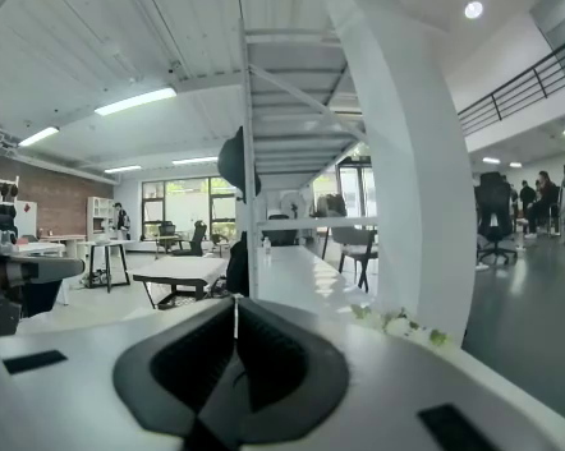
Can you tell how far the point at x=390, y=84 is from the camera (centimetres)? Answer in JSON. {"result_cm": 46.2}
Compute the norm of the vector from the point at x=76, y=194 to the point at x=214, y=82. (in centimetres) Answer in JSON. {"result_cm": 473.0}
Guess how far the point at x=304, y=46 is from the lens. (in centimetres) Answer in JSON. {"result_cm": 74.5}
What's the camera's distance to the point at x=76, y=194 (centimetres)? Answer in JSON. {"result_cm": 314.5}
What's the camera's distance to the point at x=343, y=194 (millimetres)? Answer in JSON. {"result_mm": 5420}
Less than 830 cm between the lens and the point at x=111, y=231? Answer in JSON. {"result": true}
